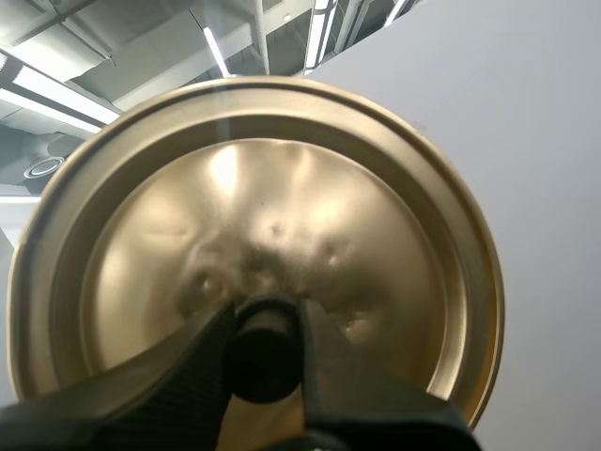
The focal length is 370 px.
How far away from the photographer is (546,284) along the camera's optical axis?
38.8cm

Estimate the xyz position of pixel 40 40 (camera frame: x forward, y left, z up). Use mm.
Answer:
(2065, 1501, 1019)

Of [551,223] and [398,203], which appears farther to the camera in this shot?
[551,223]

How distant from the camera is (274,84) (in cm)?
15.3

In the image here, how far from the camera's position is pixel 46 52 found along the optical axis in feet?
7.052

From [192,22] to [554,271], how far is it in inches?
106.25

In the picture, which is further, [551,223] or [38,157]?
[38,157]

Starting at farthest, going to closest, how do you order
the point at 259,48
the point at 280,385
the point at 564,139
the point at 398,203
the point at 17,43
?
the point at 259,48 > the point at 17,43 > the point at 564,139 > the point at 398,203 > the point at 280,385

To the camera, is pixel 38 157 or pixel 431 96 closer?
pixel 431 96

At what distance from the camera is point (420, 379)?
15.5 centimetres

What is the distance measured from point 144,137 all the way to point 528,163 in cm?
37.9

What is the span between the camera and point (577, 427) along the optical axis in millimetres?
406

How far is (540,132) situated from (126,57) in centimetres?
276.5

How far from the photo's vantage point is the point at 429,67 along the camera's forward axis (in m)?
0.413

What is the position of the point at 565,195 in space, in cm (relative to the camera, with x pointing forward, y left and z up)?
(37.9, -27.3, 2.5)

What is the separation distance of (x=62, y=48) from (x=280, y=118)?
267.0 cm

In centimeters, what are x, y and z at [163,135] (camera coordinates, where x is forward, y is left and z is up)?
(14.8, 5.7, 3.4)

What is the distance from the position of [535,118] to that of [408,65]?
0.485 feet

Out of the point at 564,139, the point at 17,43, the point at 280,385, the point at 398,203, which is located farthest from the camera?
the point at 17,43

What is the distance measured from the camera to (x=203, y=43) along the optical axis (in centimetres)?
267.1

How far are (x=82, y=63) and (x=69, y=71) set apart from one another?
0.338 feet

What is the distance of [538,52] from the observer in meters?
0.399

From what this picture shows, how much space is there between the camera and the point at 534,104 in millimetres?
391
